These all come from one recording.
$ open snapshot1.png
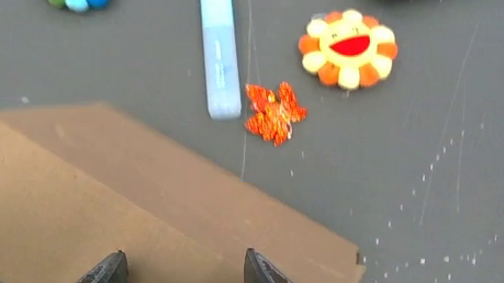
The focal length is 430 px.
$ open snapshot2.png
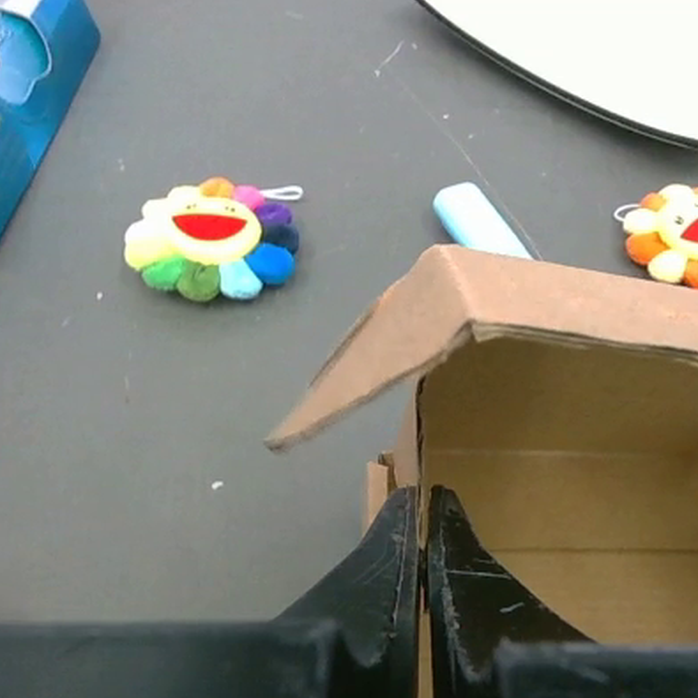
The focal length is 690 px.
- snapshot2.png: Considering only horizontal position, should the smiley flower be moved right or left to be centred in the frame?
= right
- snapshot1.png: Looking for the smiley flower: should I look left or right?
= right
